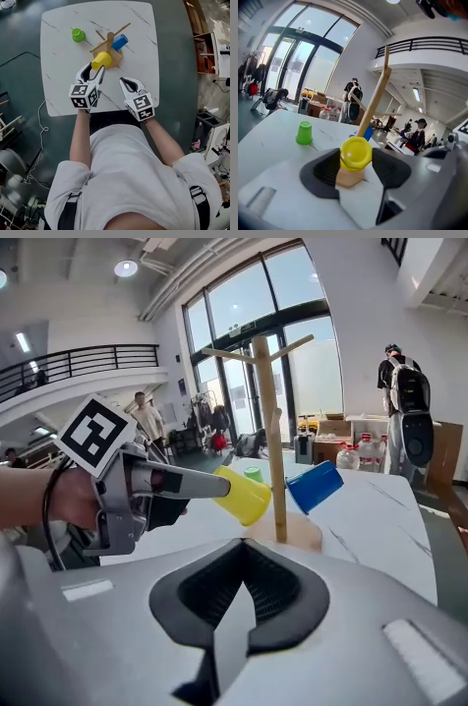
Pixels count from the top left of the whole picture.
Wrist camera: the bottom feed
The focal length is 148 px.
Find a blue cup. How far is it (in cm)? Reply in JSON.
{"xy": [315, 487], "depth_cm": 20.7}
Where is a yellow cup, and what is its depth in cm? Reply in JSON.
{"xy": [244, 495], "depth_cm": 18.8}
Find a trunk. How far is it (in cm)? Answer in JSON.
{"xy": [270, 436], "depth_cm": 19.9}
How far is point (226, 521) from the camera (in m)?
0.362
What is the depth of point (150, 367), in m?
3.472
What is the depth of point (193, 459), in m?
3.774
